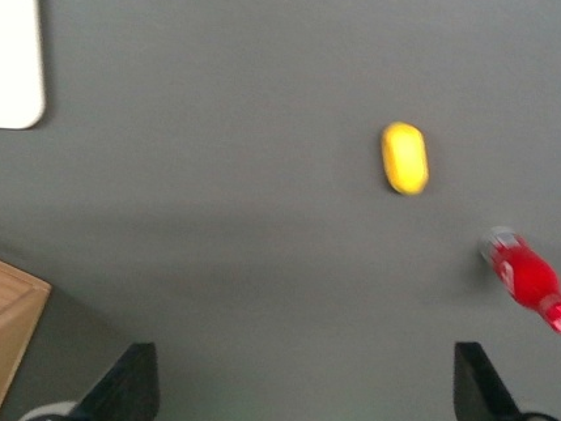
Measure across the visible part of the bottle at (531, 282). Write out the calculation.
Actual span: about 5.0 cm
Edges: (515, 299), (548, 266)
Span in the image = sqrt((548 - 515)^2 + (299 - 266)^2) = 47 px
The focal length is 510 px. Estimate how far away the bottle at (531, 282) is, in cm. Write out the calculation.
Distance from the camera = focal length * actual span / span in the image = 510 * 5.0 / 47 = 54.3 cm
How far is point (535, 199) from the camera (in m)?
0.62
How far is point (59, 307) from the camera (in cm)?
65.0
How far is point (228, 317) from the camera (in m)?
0.65
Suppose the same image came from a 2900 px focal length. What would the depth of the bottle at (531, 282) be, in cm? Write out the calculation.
Distance from the camera = focal length * actual span / span in the image = 2900 * 5.0 / 47 = 308.5 cm
